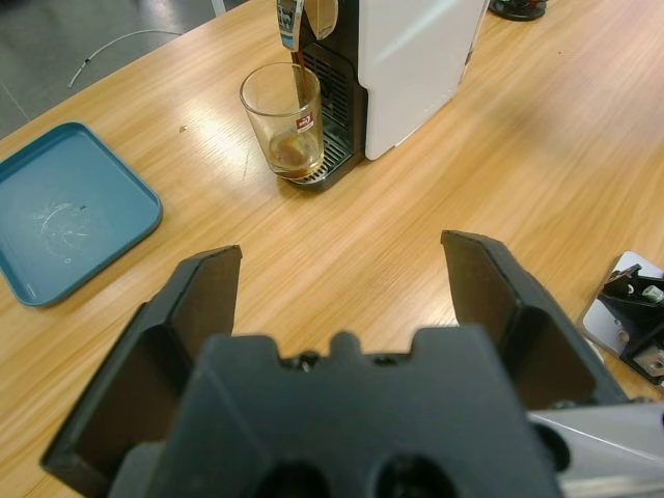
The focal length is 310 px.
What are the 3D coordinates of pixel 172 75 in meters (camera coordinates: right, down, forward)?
(-0.246, -0.287, 0.452)

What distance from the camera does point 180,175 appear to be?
14.65 inches

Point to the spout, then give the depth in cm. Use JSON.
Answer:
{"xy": [296, 20], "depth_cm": 22.6}

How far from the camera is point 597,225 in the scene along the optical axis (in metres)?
0.33

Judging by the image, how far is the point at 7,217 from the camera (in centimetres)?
35.2

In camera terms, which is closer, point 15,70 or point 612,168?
point 612,168

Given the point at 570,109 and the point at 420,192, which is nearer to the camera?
the point at 420,192

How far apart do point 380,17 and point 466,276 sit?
0.23 m

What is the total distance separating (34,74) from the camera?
1.71 meters

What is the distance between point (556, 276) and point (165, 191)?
0.44 meters

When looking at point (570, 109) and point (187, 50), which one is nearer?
point (570, 109)

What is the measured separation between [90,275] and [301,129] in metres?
0.26

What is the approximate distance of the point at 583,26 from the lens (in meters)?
0.49

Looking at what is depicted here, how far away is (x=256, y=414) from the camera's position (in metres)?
0.05

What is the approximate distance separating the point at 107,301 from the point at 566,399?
370mm

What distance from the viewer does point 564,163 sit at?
1.203 feet

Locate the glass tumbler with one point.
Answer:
(289,123)

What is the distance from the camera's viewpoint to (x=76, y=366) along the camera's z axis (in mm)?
281

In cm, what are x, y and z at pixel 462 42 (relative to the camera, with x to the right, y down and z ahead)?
(13.5, -24.9, 33.5)
